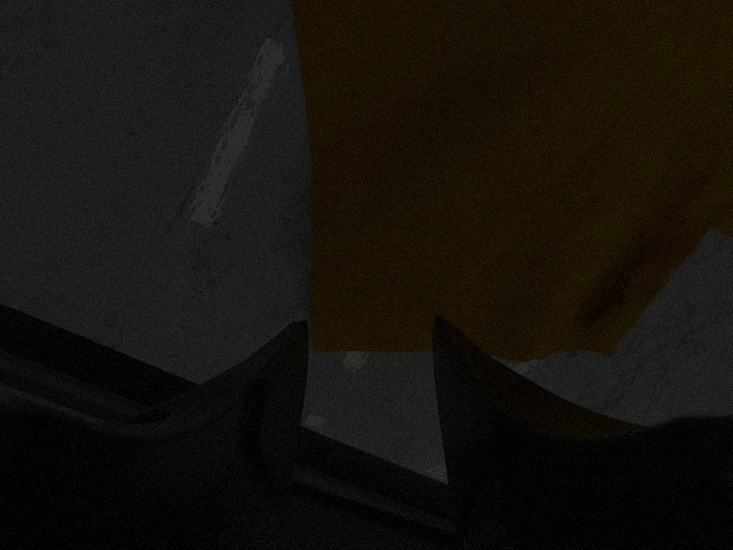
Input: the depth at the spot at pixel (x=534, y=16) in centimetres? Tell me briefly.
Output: Roughly 14.8cm.
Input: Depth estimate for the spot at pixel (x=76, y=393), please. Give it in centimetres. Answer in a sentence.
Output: It's about 20.2cm away.
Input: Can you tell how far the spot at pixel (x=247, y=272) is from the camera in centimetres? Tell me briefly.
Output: Maybe 18.5cm.
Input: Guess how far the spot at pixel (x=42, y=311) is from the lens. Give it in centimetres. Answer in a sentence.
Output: The depth is 18.6cm.
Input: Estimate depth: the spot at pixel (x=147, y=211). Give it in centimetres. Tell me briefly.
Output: 17.4cm, roughly.
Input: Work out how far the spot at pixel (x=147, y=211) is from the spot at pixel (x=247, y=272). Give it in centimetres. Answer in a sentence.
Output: The distance is about 4.5cm.
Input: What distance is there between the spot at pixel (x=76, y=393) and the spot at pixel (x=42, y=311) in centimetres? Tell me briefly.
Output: Close to 4.2cm.
